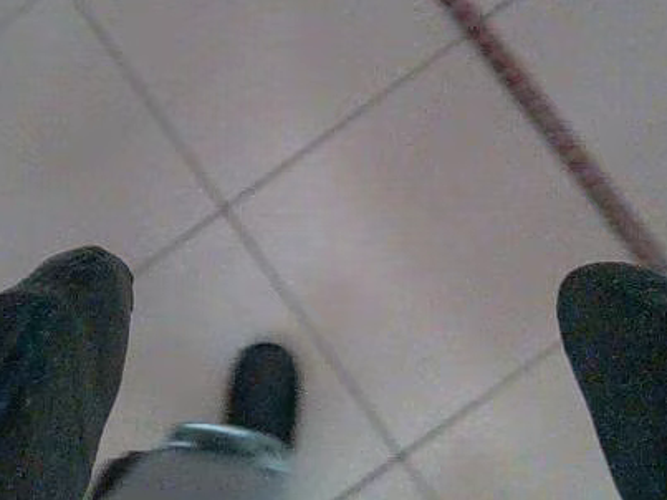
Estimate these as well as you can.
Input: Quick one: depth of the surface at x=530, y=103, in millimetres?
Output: 691
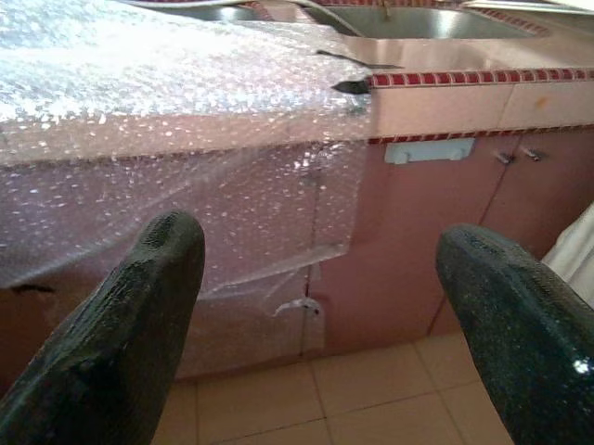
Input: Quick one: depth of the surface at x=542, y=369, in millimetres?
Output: 63
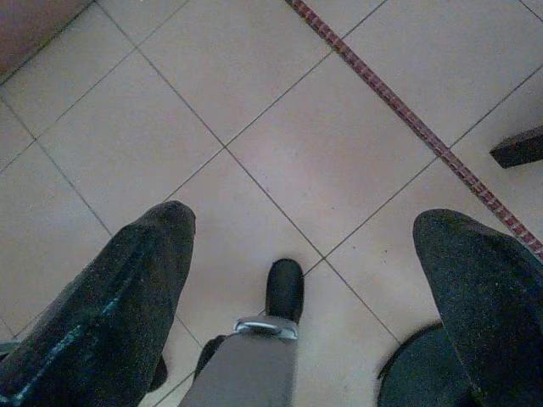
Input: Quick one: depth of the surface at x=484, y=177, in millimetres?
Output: 639
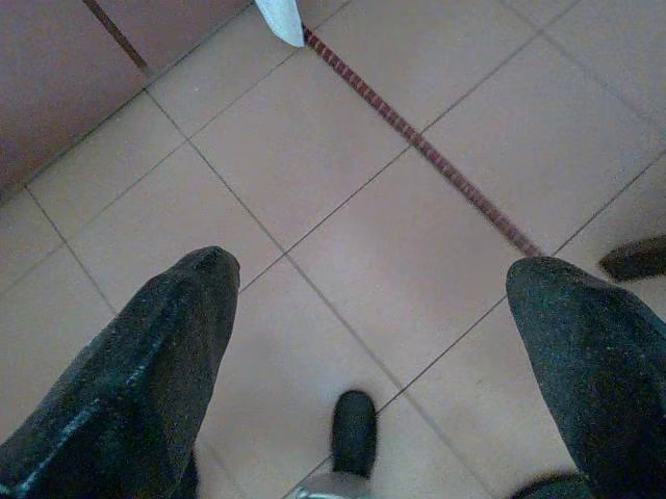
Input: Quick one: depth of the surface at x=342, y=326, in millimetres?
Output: 687
